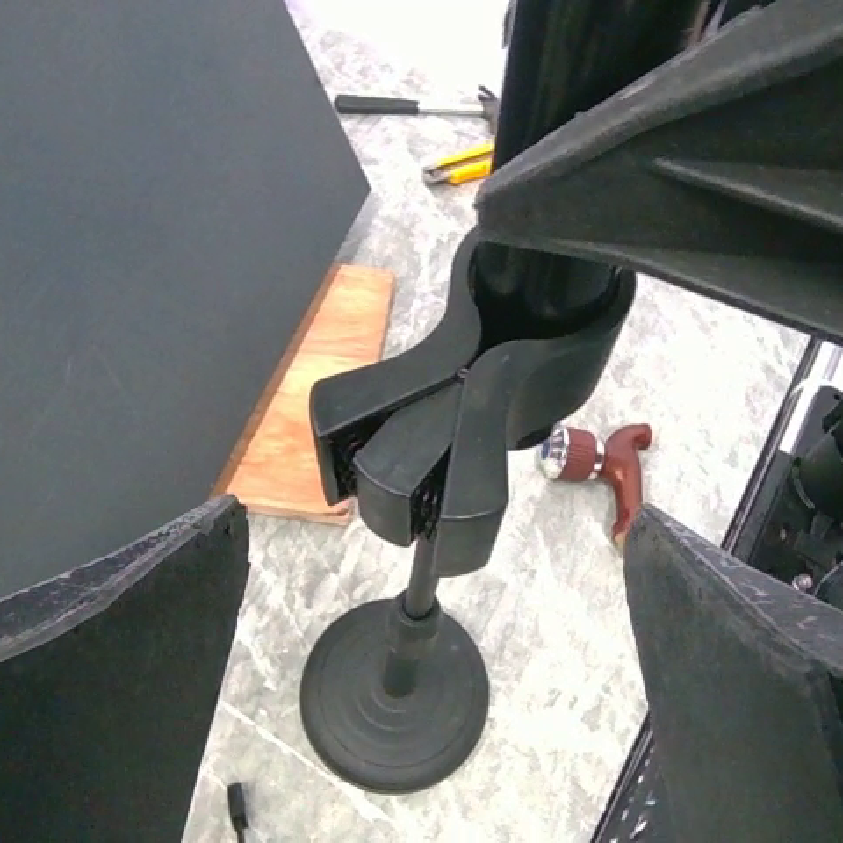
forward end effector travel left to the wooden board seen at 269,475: 8.2 inches
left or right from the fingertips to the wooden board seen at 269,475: left
